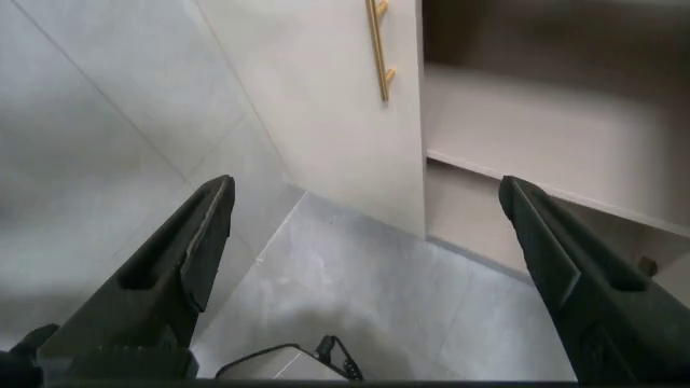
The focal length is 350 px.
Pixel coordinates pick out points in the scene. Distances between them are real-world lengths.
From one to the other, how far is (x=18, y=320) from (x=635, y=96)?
1112mm

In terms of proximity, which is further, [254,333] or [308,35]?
[254,333]

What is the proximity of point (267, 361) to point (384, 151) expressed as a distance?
45.1cm

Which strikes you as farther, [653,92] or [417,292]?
[417,292]

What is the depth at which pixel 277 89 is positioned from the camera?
59.9 centimetres

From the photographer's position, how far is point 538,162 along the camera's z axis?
0.586m

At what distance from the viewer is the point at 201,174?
73.1cm

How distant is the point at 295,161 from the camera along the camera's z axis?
2.533ft

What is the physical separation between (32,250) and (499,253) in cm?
86.6

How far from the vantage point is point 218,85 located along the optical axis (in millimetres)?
689

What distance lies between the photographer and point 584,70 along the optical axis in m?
0.689

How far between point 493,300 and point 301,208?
59.3 cm

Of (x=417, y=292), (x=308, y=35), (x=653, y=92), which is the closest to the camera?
(x=308, y=35)

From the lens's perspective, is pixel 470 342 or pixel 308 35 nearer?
pixel 308 35

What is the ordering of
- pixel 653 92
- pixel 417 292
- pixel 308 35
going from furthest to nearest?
1. pixel 417 292
2. pixel 653 92
3. pixel 308 35

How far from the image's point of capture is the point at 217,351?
963 millimetres

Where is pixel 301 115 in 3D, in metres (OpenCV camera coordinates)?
(-0.075, -0.135, 0.622)

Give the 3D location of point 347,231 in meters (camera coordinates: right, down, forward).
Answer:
(0.011, 0.114, 1.037)

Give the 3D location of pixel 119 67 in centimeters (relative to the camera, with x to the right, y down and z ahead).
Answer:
(-34.8, -19.3, 54.3)

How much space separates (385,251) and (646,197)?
589mm

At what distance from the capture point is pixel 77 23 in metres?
0.483

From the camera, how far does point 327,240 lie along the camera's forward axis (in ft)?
3.413

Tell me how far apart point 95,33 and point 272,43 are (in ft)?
0.828
